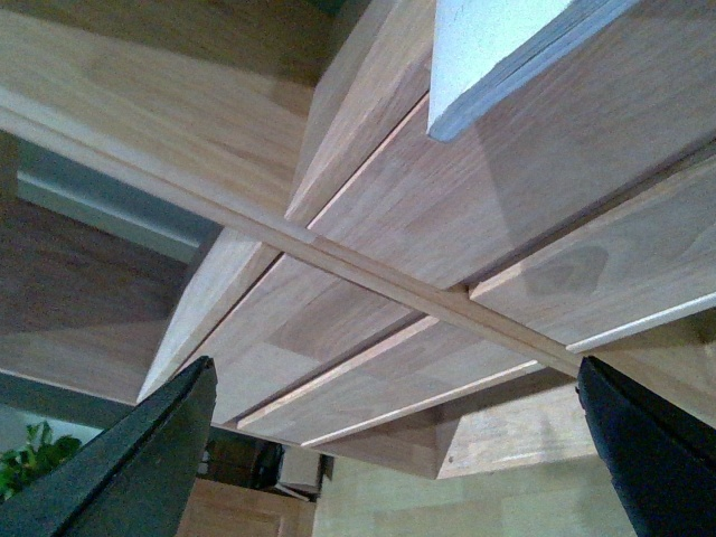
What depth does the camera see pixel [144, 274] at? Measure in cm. 87.2
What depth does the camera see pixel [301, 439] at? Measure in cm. 84.0
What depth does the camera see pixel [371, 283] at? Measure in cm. 37.6
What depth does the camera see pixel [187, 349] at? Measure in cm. 54.5
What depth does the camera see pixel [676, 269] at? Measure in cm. 32.5
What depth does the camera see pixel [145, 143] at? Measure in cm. 28.8
